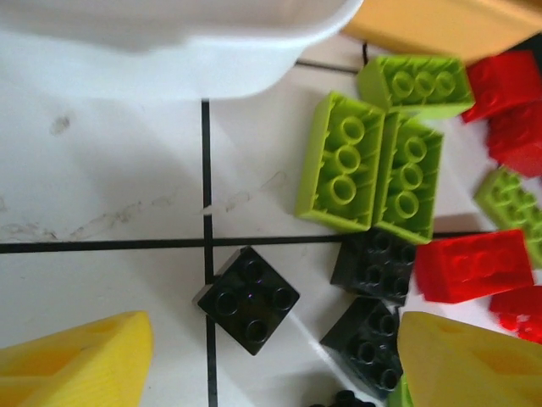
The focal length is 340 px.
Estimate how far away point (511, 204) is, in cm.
21.0
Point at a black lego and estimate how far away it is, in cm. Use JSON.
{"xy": [250, 298], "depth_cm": 13.4}
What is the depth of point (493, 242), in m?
0.183
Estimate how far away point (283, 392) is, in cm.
15.1
